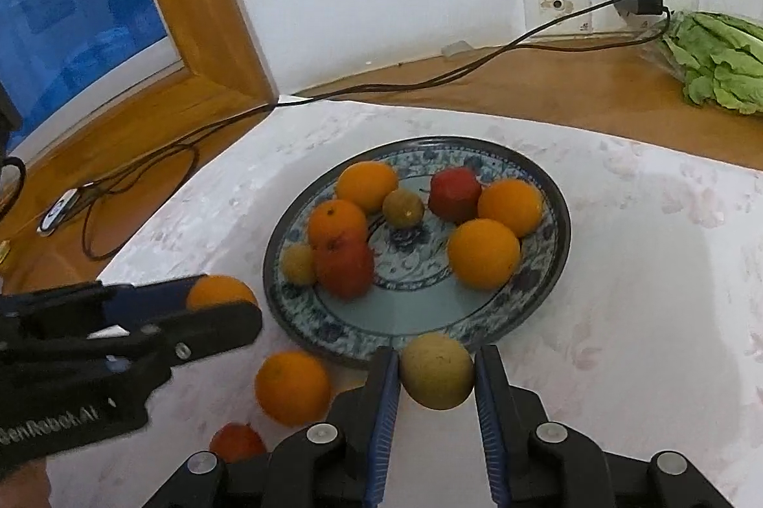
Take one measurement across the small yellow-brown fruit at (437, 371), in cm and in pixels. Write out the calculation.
True size: about 2.4 cm
Edges: (435, 332), (439, 410)
Size in pixels = sqrt((439 - 435)^2 + (410 - 332)^2) = 78 px
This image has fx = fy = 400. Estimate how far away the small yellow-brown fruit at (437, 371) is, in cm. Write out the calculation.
Depth = focal length * true size / size in pixels = 400 * 2.4 / 78 = 12.3 cm
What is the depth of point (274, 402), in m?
0.155
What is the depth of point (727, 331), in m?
0.161
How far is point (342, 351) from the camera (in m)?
0.180
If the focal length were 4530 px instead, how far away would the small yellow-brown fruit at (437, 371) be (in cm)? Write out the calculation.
Depth = focal length * true size / size in pixels = 4530 * 2.4 / 78 = 139.4 cm
